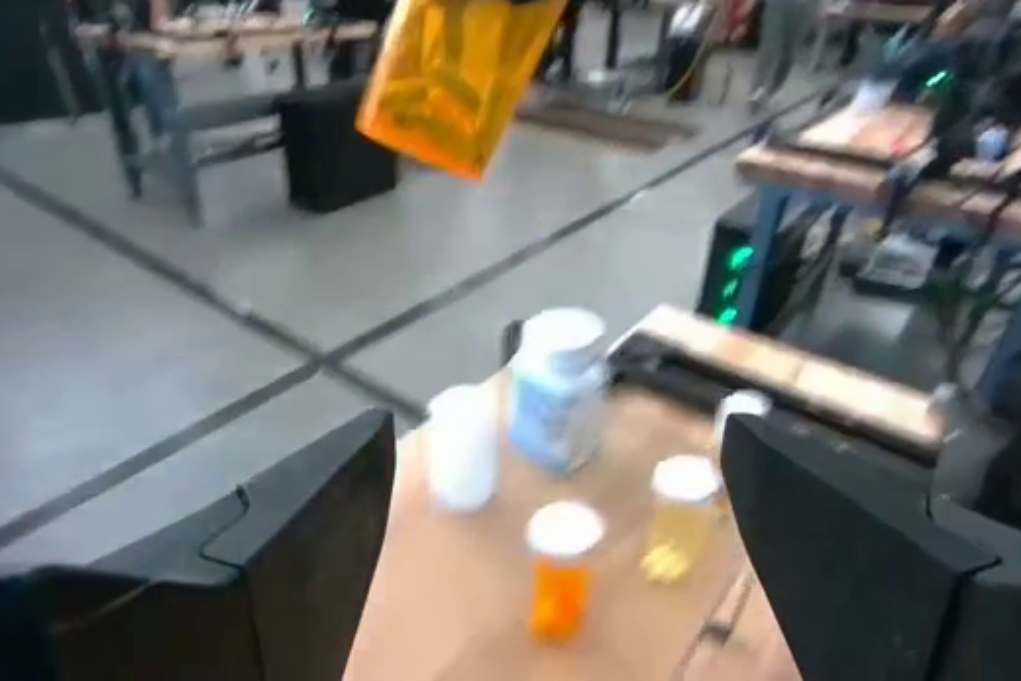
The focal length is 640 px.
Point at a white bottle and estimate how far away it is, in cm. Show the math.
Position in the image: (556, 366)
Opposite edges: (554, 469), (561, 309)
Size in pixels = √((561 − 554)² + (469 − 309)²) = 160 px
Physical size ≈ 9.1 cm
Depth = focal length × physical size / size in pixels = 640 × 9.1 / 160 = 36.4 cm
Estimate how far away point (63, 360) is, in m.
2.162
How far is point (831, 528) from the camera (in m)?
0.078
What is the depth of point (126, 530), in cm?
155.5
